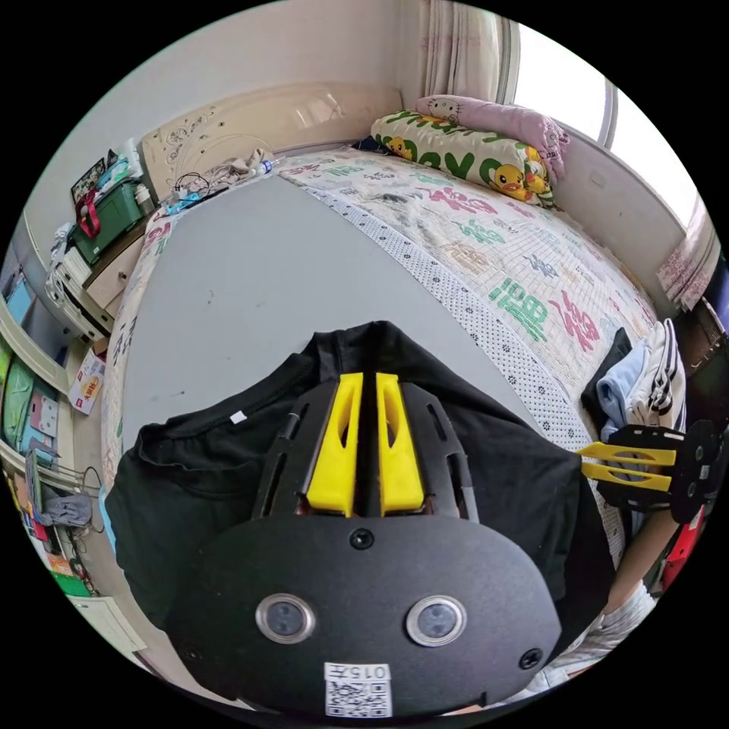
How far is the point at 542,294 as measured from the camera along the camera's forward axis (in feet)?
1.50

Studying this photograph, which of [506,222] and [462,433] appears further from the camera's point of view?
[506,222]

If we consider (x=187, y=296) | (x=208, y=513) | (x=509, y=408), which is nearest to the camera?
(x=208, y=513)

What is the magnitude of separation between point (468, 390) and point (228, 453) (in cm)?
35.7

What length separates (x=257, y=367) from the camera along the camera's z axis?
0.34 metres

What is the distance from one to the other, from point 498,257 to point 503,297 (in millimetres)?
201

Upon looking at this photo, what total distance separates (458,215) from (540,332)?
574mm

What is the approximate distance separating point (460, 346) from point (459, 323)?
0.06 meters

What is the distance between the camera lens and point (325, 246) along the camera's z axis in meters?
0.50

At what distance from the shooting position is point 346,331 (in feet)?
1.09

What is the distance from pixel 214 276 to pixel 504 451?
0.74 m

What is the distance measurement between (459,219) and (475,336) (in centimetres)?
56.6

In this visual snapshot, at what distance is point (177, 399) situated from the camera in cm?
30.3

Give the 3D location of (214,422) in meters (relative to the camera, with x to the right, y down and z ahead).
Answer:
(-0.236, 0.079, 0.277)

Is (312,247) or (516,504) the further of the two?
(312,247)

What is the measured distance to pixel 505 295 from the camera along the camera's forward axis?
1.446 ft

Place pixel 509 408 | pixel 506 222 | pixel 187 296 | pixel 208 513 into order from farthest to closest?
pixel 506 222 > pixel 187 296 > pixel 509 408 > pixel 208 513

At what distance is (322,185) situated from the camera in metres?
0.80

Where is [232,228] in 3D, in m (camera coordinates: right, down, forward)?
(-0.504, -0.539, 0.604)

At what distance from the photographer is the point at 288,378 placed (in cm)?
31.4

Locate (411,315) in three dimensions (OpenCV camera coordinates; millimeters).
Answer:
(86, -106, 388)

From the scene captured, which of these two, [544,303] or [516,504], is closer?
[516,504]

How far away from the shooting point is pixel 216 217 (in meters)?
0.70
